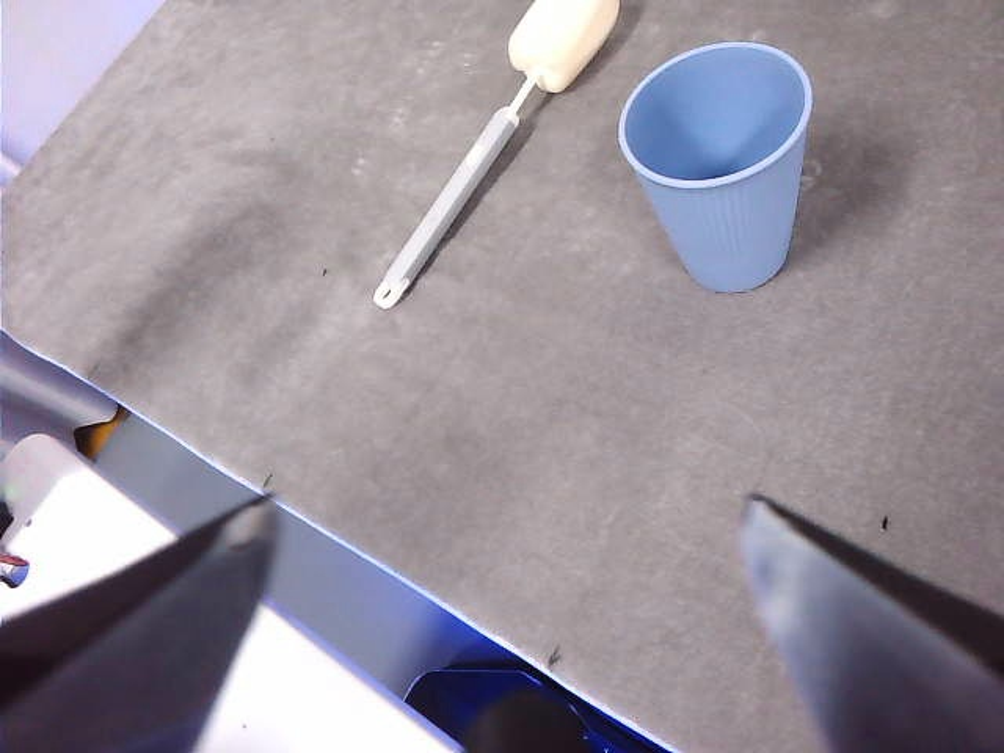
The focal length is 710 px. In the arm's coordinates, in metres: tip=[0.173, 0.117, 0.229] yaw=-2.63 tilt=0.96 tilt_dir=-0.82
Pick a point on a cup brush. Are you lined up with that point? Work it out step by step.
Cup brush: pixel (487, 141)
Going straight down, the gripper lands at: (672, 685)
Error right in the picture ≈ -0.085 m
Error up in the picture ≈ 0.349 m
Picture right, in the arm's axes = (cos(yaw), sin(yaw)) = (cos(-2.63), sin(-2.63)) = (-0.872, -0.490)
Picture up, in the arm's axes = (-sin(yaw), cos(yaw)) = (0.490, -0.872)
Move = error right × picture right + error up × picture up = -0.085 × (-0.872, -0.490) + 0.349 × (0.490, -0.872) = (0.245, -0.263) m
Goal = tip + move = (0.173, 0.117) + (0.245, -0.263) = (0.418, -0.146) m
Distance to move = √(0.245² + (-0.263)²) = 0.359 m
Lined up (within 0.02 m)? 0.359 ≥ 0.02, so no
